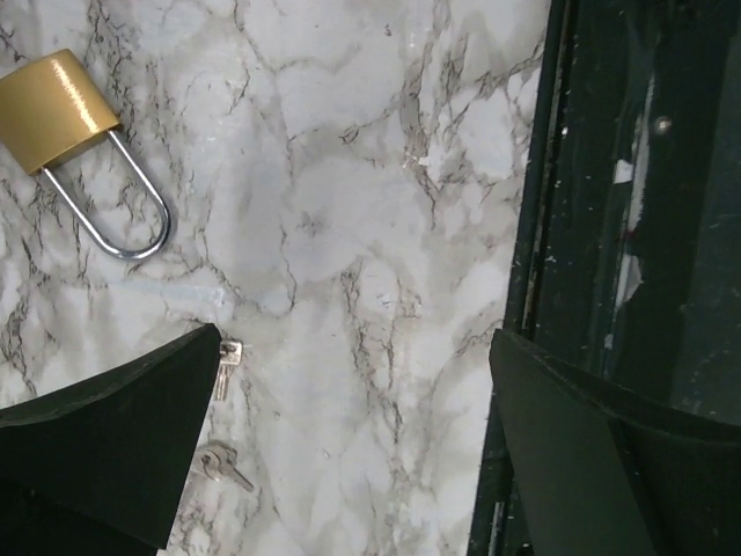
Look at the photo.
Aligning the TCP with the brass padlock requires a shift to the left.
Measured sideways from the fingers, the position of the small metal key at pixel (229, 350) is 84 mm left.
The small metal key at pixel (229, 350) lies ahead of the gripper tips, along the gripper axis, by 70 mm.
